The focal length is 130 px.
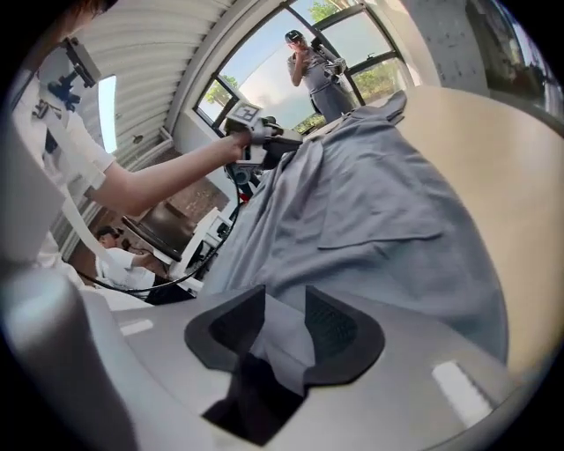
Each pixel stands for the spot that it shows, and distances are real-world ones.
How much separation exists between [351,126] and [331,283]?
452 millimetres

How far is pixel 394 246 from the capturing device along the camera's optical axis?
0.368ft

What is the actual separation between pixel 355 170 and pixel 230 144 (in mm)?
275

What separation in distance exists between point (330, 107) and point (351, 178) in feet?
4.939

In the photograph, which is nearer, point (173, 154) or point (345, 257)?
point (345, 257)

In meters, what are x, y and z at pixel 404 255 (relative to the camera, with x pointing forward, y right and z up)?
(0.103, 0.115, -0.032)

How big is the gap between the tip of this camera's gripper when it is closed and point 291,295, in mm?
80

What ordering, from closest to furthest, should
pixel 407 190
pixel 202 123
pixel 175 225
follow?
pixel 407 190 < pixel 175 225 < pixel 202 123

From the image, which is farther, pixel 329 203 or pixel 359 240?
pixel 329 203

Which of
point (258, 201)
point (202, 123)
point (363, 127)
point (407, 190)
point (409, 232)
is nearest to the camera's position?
point (409, 232)

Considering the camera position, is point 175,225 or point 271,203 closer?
point 271,203

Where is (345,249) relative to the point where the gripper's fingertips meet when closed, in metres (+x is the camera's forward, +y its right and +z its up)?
(0.044, 0.077, 0.021)

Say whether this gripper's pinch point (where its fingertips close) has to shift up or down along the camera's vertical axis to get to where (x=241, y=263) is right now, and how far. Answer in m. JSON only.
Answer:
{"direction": "down", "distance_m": 0.037}

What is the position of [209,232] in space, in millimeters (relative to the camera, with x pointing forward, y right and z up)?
(1658, -1050, -138)

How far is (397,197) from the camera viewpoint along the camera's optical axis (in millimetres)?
140

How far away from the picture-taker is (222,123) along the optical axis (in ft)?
7.276

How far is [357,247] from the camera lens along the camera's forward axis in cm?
14.0

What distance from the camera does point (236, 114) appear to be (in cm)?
24.6

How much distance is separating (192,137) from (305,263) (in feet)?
11.475

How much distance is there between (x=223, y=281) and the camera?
303mm

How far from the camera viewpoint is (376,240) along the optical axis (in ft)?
0.412

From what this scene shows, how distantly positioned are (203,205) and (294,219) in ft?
11.076

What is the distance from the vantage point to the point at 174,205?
238.7 cm

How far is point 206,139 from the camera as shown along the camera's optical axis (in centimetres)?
226.3

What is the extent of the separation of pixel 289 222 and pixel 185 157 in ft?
0.898

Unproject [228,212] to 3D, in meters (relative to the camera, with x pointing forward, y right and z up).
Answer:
(3.406, -1.555, 0.273)

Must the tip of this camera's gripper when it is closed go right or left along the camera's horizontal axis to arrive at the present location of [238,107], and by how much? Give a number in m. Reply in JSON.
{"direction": "left", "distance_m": 0.107}
